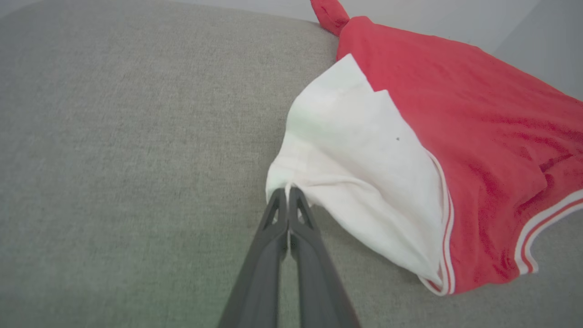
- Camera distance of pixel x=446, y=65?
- 26.3 cm
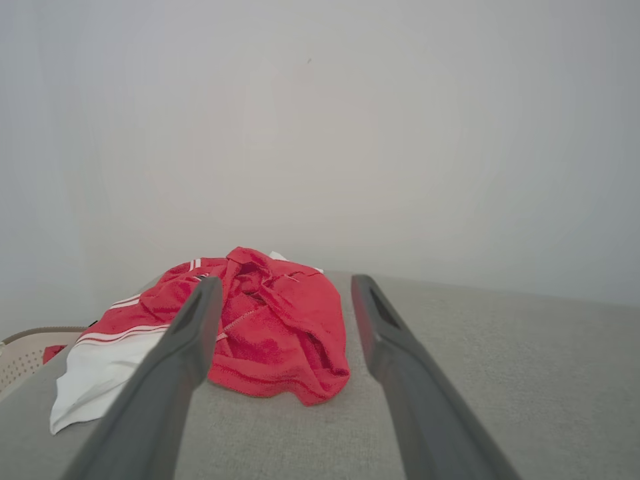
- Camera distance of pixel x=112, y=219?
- 77.1 cm
